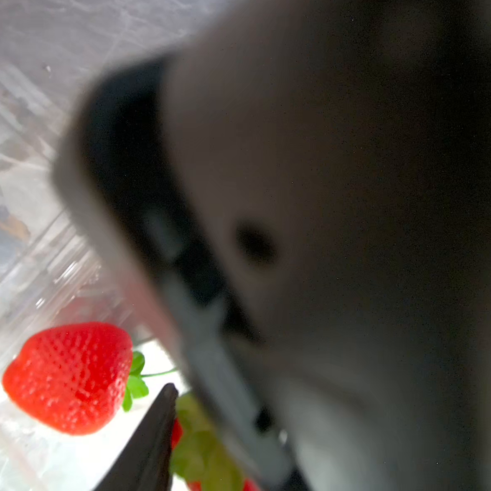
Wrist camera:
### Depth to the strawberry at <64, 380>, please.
10.1 cm

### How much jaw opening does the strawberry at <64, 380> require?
4.1 cm

